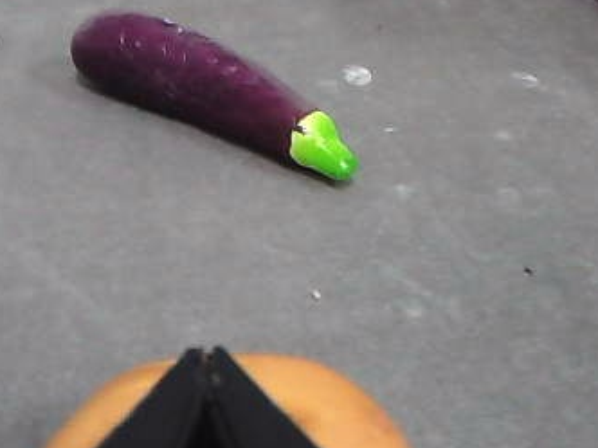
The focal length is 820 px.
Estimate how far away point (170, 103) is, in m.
0.401
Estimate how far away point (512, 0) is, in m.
0.538
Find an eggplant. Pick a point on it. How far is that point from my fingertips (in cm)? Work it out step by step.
Where the fingertips would meet: at (211, 405), depth ~ 12.3 cm
Eggplant: at (144, 60), depth ~ 39.8 cm
Forward = object depth - fingertip depth = 39.8 - 12.3 = 27.5 cm
Right of the fingertips ~ -3.0 cm
Down from the fingertips ~ -10.3 cm
Distance = sqrt(forward**2 + right**2 + down**2) = sqrt(27.5**2 + (-3.0)**2 + (-10.3)**2) = 29.5 cm
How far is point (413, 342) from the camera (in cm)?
28.6
